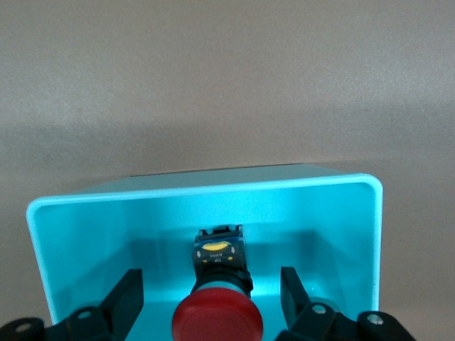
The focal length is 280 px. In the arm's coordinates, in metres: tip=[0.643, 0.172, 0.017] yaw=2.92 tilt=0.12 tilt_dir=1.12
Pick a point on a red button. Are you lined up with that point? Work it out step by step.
Red button: at (215, 314)
Spot straight below the gripper: (215, 256)
Error right in the picture ≈ 0.007 m
Error up in the picture ≈ 0.018 m (as if seen from straight overhead; perspective puts the point's pixel below the landing spot)
Picture right, in the arm's axes = (cos(yaw), sin(yaw)) = (cos(2.92), sin(2.92)) = (-0.976, 0.220)
Picture up, in the arm's axes = (-sin(yaw), cos(yaw)) = (-0.220, -0.976)
Move = error right × picture right + error up × picture up = 0.007 × (-0.976, 0.220) + 0.018 × (-0.220, -0.976) = (-0.011, -0.016) m
Goal = tip + move = (0.643, 0.172) + (-0.011, -0.016) = (0.632, 0.156) m
Length of the move = √((-0.011)² + (-0.016)²) = 0.019 m
Lined up (within 0.02 m)? 0.019 < 0.02, so yes
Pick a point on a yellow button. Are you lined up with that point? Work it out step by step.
Yellow button: at (210, 246)
Spot straight below the gripper: (215, 256)
Error right in the picture ≈ 0.001 m
Error up in the picture ≈ 0.026 m
Picture right, in the arm's axes = (cos(yaw), sin(yaw)) = (cos(2.92), sin(2.92)) = (-0.976, 0.220)
Picture up, in the arm's axes = (-sin(yaw), cos(yaw)) = (-0.220, -0.976)
Move = error right × picture right + error up × picture up = 0.001 × (-0.976, 0.220) + 0.026 × (-0.220, -0.976) = (-0.007, -0.025) m
Goal = tip + move = (0.643, 0.172) + (-0.007, -0.025) = (0.636, 0.147) m
Length of the move = √((-0.007)² + (-0.025)²) = 0.026 m
Lined up (within 0.02 m)? 0.026 ≥ 0.02, so no
